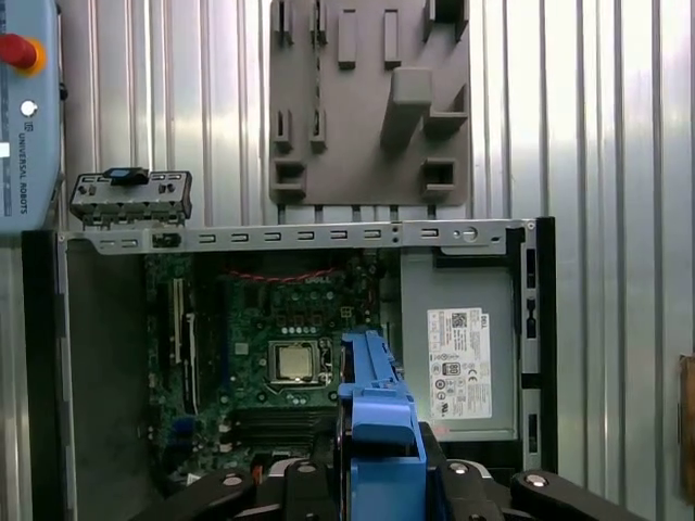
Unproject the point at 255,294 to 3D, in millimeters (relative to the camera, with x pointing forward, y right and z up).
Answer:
(442, -95, -30)

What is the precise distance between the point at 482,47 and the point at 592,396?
0.39m

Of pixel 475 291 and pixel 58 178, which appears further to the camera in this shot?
pixel 58 178

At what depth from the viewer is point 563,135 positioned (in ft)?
1.47

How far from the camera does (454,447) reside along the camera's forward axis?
308 mm

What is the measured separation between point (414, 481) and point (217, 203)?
1.297 feet

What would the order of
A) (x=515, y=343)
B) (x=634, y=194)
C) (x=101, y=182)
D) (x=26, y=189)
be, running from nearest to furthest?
(x=515, y=343) → (x=101, y=182) → (x=26, y=189) → (x=634, y=194)

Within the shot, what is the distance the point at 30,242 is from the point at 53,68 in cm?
23.3

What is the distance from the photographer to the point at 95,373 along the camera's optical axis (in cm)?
35.2

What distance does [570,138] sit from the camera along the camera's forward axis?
449 millimetres

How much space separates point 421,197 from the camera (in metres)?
0.45

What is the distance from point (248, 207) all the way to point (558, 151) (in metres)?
0.33

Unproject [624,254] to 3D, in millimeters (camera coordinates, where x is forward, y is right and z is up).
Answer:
(450, 293, 12)

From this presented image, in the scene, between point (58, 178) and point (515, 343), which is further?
point (58, 178)

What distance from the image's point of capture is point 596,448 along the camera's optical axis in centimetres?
45.5

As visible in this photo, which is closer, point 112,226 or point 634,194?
point 112,226

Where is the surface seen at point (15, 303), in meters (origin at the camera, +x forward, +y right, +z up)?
(0.466, -0.364, -0.041)

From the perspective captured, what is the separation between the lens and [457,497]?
0.315ft

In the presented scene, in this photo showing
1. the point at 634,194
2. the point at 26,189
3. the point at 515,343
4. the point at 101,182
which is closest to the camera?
the point at 515,343

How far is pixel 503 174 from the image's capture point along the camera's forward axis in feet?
1.48

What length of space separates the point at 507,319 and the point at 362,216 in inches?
8.05

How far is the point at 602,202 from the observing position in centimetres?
44.9

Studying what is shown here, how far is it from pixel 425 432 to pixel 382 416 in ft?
0.08
